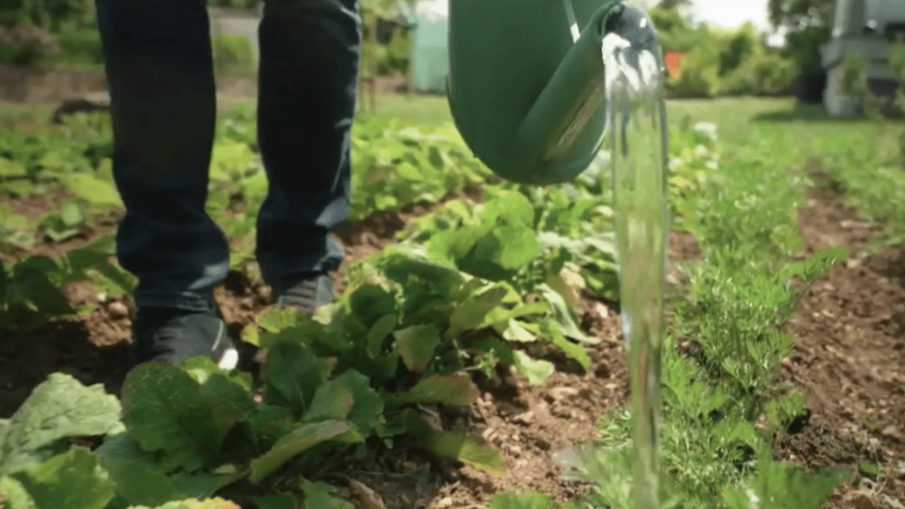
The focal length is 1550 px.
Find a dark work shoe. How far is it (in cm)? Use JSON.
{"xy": [182, 337], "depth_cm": 195.5}
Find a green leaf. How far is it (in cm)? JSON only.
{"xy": [295, 447], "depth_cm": 157.8}
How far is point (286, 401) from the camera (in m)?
1.72
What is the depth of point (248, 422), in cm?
164.9
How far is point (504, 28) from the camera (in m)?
1.81
